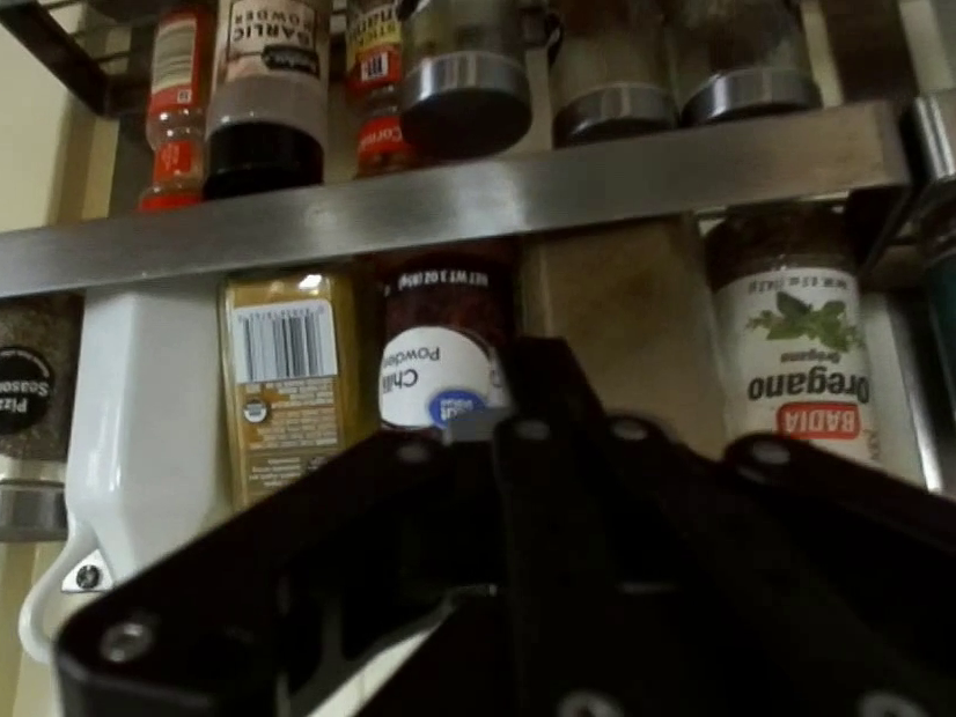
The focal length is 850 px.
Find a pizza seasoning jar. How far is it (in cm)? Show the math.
Location: (7, 504)
Edge pixels: (5, 542), (21, 298)
Apparent size = √((21 - 5)² + (542 - 298)²) = 245 px
Physical size ≈ 8.3 cm
Distance = focal length · physical size / apparent size = 850 · 8.3 / 245 = 28.8 cm
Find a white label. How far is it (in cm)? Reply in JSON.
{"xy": [788, 308], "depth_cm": 24.3}
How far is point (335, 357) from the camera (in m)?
0.264
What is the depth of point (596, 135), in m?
0.287
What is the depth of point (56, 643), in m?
0.084
